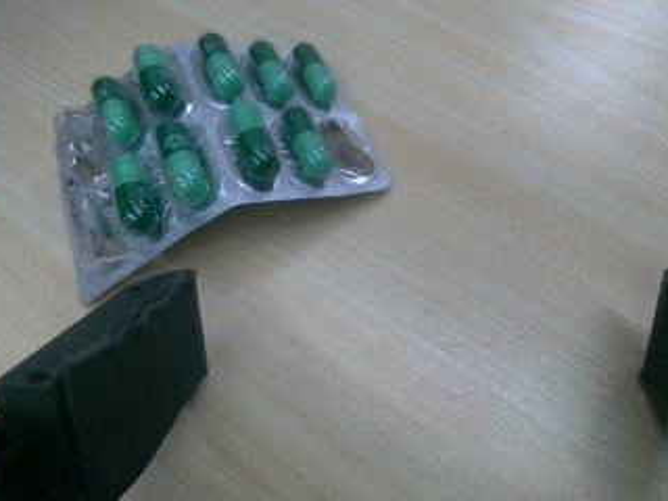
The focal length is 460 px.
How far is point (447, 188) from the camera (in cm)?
11.7
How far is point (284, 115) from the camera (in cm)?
10.8
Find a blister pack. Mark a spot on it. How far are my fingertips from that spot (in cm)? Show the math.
Where the fingertips would meet: pixel (417, 276), depth ≈ 11.2 cm
Blister pack: pixel (224, 130), depth ≈ 10.3 cm
Ahead = object depth - fingertip depth = 10.3 - 11.2 = -0.9 cm
Right of the fingertips ≈ -4.4 cm
Down from the fingertips ≈ -3.4 cm
Straight-line distance = √(ahead² + right² + down²) = √((-0.9)² + (-4.4)² + (-3.4)²) = 5.6 cm
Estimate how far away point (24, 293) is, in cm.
10.4
